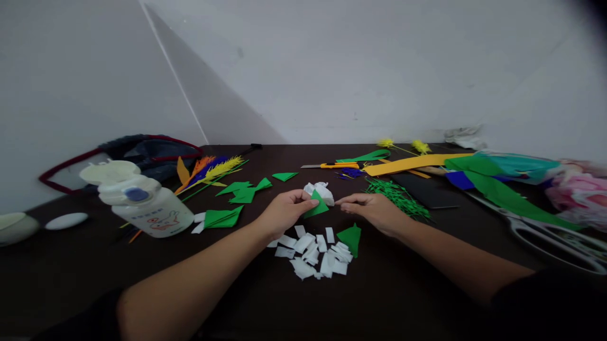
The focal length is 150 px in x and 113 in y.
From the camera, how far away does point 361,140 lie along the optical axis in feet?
2.41

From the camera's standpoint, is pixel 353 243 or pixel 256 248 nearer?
pixel 256 248

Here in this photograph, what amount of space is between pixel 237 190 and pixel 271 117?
0.52 m

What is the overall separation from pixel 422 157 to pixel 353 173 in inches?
11.17

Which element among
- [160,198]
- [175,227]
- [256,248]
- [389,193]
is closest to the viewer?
[256,248]

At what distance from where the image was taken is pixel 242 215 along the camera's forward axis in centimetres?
32.7

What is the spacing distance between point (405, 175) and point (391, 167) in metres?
0.06

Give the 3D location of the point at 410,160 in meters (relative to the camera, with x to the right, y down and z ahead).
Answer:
(0.383, -0.038, 0.529)

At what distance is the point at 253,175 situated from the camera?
49.6cm

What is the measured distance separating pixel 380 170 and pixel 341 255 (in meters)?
0.37

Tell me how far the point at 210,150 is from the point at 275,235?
0.83 metres

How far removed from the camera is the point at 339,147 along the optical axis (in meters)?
0.75

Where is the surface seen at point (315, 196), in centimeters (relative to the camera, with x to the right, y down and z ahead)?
(2.2, 6.5, 26.6)

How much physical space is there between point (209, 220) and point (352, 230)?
0.29 m

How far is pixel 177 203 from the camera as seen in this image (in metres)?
0.28

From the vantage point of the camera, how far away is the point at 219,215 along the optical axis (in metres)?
0.32

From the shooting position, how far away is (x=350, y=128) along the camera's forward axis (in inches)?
28.22

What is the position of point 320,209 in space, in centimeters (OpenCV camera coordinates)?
(3.0, 9.7, 26.3)

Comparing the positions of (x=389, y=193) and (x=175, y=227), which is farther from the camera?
(x=389, y=193)

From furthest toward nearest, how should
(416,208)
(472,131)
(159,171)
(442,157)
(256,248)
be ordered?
(472,131), (442,157), (159,171), (416,208), (256,248)

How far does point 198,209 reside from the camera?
0.35 meters

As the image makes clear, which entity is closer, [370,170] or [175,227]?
[175,227]

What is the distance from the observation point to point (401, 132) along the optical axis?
712mm
